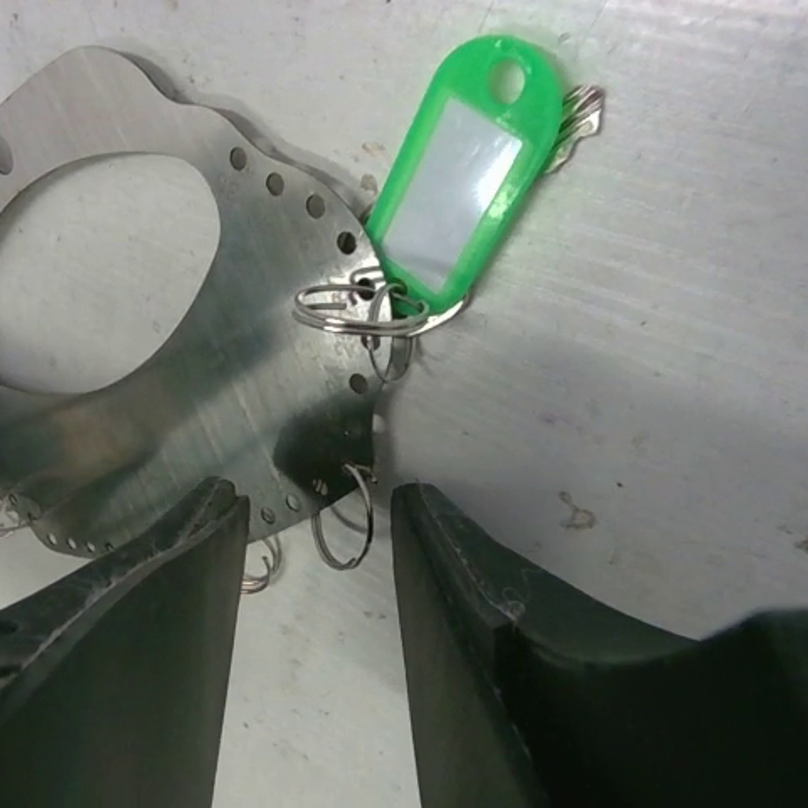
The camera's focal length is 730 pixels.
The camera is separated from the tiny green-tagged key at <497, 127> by 4 inches.
